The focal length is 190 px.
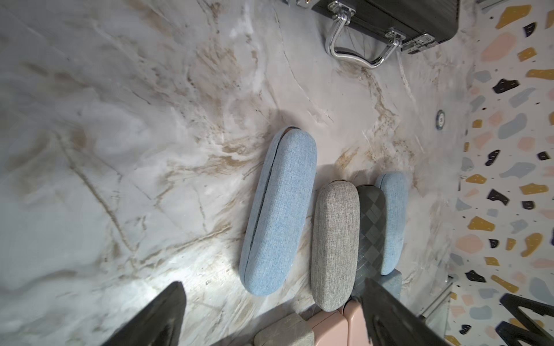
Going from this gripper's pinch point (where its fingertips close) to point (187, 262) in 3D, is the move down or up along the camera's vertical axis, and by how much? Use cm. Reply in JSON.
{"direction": "down", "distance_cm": 1.9}

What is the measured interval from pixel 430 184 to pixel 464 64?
11.34 inches

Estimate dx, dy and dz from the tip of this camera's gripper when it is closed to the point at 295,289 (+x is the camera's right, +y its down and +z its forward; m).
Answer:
(0.028, 0.082, 0.156)

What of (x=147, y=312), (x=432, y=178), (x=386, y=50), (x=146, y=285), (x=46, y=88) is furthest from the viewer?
(x=432, y=178)

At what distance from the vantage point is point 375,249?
27.1 centimetres

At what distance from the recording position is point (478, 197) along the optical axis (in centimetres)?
55.5

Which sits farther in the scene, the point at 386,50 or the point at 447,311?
the point at 447,311

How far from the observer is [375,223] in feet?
0.871

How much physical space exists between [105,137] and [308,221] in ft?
0.691

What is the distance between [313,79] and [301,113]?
4.1 centimetres

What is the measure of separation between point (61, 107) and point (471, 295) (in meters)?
0.944

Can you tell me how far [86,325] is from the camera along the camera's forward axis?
0.465 ft

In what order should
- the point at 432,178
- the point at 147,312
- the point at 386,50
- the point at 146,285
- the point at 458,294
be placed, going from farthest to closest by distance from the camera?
1. the point at 458,294
2. the point at 432,178
3. the point at 386,50
4. the point at 146,285
5. the point at 147,312

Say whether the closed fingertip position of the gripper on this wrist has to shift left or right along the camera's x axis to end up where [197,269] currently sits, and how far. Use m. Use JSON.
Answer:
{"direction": "left", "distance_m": 0.070}

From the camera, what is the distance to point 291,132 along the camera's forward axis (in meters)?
0.183

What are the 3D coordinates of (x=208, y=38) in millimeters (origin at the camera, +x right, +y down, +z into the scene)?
(-54, -110, 162)

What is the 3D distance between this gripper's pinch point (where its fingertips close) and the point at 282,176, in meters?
0.098

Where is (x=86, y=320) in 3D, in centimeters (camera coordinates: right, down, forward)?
(-13.6, 9.6, 14.1)

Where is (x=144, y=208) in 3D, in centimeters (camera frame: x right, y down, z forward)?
(-10.1, 2.1, 15.2)

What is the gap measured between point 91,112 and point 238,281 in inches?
7.20

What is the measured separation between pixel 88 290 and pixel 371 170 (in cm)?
34.7

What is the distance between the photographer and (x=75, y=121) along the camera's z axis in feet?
0.414

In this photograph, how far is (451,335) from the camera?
2.088 feet

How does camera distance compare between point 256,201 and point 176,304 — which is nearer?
point 176,304

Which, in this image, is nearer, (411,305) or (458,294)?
(411,305)

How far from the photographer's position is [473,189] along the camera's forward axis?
1.842ft

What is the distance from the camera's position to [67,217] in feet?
0.426
